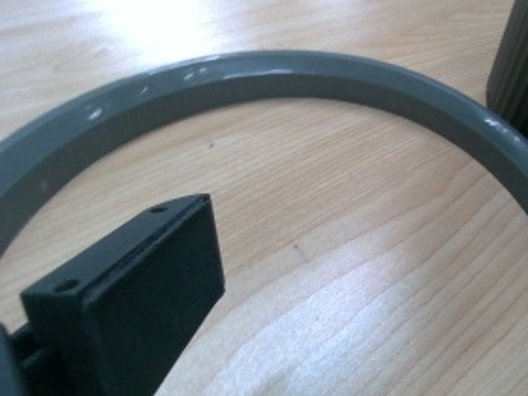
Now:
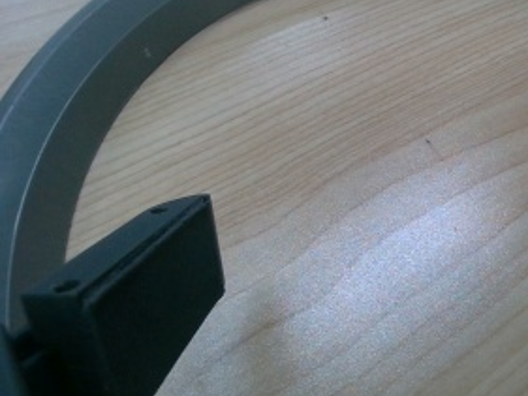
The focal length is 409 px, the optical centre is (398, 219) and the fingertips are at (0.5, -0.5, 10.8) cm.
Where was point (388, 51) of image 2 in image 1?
[264, 171]
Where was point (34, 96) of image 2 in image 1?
out of view
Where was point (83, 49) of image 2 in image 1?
out of view
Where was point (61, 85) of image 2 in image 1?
out of view
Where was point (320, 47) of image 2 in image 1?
[207, 171]
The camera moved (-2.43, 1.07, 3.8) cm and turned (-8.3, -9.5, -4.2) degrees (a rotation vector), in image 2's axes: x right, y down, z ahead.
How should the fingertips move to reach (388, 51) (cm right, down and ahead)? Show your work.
Same point in image 1: (264, 171)
Lens distortion: small
With the camera's turn undone = (264, 171) rotated by (8.3, 9.5, 4.2) degrees = (339, 105)
Shift in y = 105 - 51 = 54 px
Pixels from centre = 105 - 219 = -114 px
Depth = (focal length · move down - pixels from centre · move ahead) / shift = (409 · 1.07 - (-114) · 3.8) / 54 = (437.63 - (-433.2)) / 54 = 870.83 / 54 = 16.1 cm
Right of the camera = (x - centre x) · depth / focal length = (388 - 398) · 16.1 / 409 = -0.4 cm
Down from the camera = (y - centre y) · depth / focal length = (51 - 219) · 16.1 / 409 = -6.6 cm
From the fingertips = (right, down, depth) - fingertips = (-0.4, -6.6, 16.1) - (0.5, -0.5, 10.8) = (-0.9, -6.1, 5.3) cm
If I closed now, would that point be between the fingertips? no
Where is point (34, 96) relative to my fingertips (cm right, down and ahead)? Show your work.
Same point in image 1: out of view, so can't triangulate
Depth ≈ 11.4 cm
Right of the camera = (x - centre x) · depth / focal length = (34 - 398) · 11.4 / 409 = -10.1 cm
Down from the camera = (y - centre y) · depth / focal length = (96 - 219) · 11.4 / 409 = -3.4 cm
From the fingertips = (right, down, depth) - fingertips = (-10.1, -3.4, 11.4) - (0.5, -0.5, 10.8) = (-10.6, -2.9, 0.6) cm
If I closed now, would that point be between the fingertips? no
